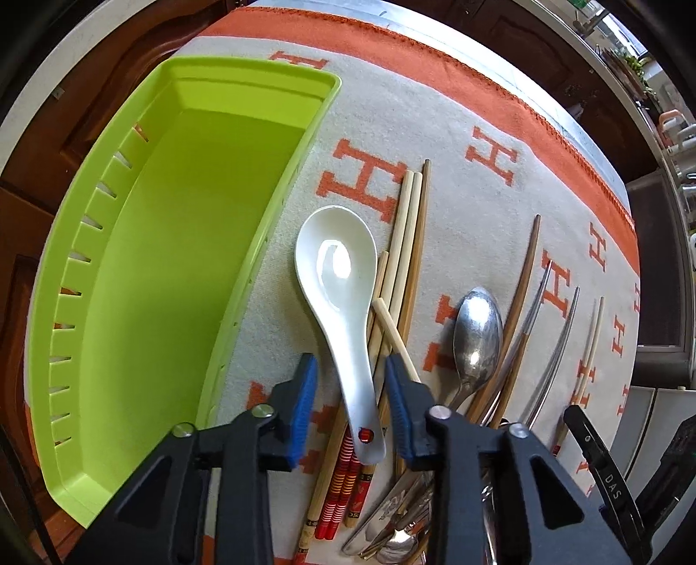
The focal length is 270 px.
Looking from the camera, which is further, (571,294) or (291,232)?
(571,294)

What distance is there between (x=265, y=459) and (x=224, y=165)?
14.7 cm

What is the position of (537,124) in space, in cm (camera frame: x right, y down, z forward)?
(21.0, -18.8, 19.1)

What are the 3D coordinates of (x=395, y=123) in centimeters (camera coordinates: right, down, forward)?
(3.3, -11.9, 15.5)

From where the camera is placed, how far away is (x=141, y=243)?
11.8 cm

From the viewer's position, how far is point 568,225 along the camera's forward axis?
0.597 feet

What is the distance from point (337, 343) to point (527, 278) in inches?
5.61

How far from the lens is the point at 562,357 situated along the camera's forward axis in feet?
0.546

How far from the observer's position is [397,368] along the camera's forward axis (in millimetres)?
105

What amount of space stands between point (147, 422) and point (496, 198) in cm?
27.2

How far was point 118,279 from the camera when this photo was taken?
0.113m

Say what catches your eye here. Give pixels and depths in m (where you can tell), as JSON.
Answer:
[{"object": "lime-green tray", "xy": [78, 348]}, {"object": "white spoon", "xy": [335, 265], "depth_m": 0.139}, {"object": "metal spoon", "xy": [476, 330], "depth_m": 0.142}, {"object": "brown chopstick", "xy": [524, 287], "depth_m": 0.158}]

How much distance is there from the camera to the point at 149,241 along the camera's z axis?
0.390ft

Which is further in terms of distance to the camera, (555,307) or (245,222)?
(555,307)

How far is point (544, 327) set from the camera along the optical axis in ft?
0.536

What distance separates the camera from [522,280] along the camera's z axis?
0.160 metres

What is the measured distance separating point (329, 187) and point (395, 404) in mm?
116
